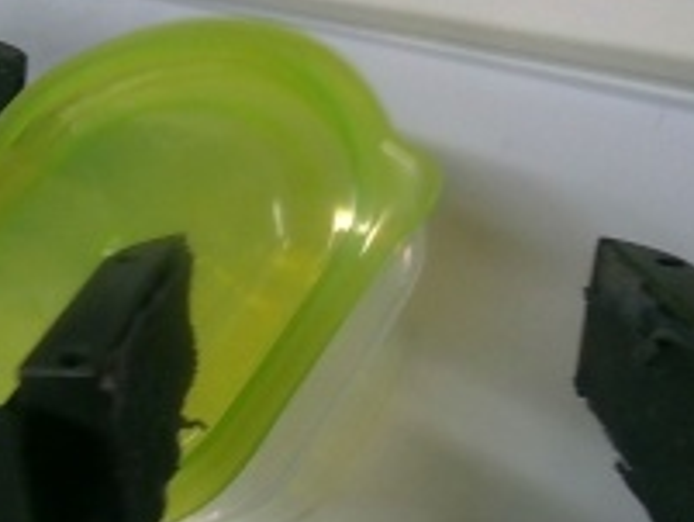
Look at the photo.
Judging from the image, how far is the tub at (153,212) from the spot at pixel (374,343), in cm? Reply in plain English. Estimated: 6.0 cm.
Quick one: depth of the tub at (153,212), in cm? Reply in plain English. About 14.2 cm from the camera.
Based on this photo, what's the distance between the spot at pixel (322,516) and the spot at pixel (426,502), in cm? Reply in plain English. Roughly 2.2 cm.
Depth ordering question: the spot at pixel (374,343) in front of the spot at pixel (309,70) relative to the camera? No
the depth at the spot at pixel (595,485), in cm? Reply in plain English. Around 14.2 cm.
